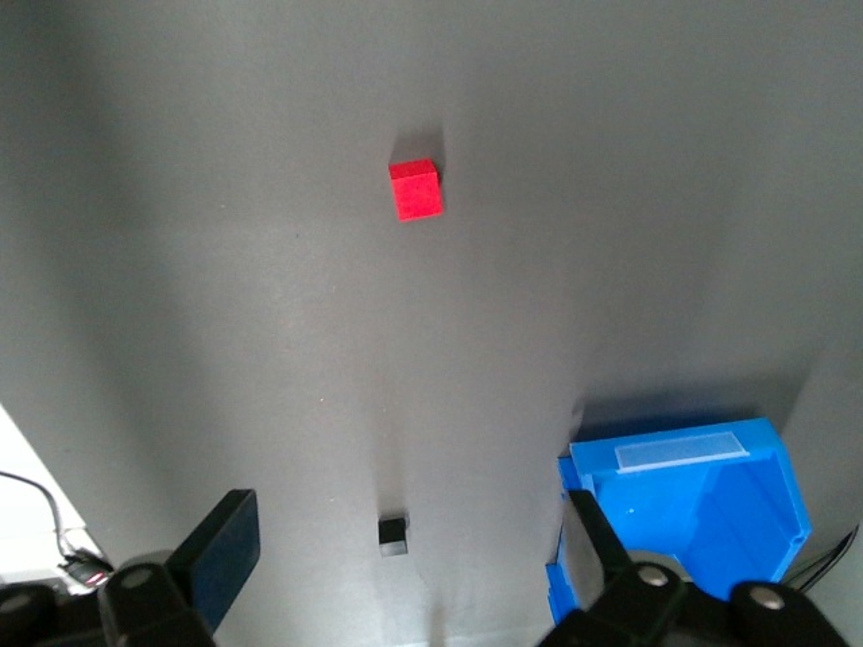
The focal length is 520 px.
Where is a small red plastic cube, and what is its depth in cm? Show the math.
Pixel: (414, 178)
Opposite edges: (411, 161), (421, 218)
Size in the image = √((421 − 411)² + (218 − 161)²) = 58 px
True size ≈ 4.6 cm
Depth = focal length × true size / size in the image = 520 × 4.6 / 58 = 41.2 cm
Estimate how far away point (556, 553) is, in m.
0.850
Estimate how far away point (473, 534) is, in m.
0.777
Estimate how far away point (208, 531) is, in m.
0.125
